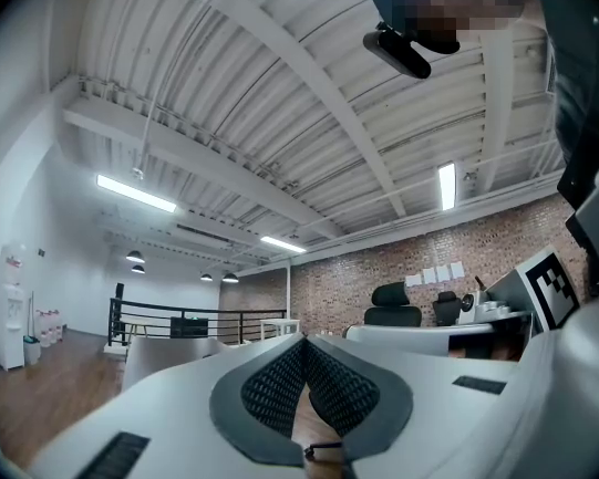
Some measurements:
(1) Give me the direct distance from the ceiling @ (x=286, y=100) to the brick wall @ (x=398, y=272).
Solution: approx. 12ft
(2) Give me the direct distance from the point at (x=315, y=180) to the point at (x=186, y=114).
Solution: approx. 7ft
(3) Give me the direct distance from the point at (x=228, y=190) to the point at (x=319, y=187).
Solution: approx. 5ft
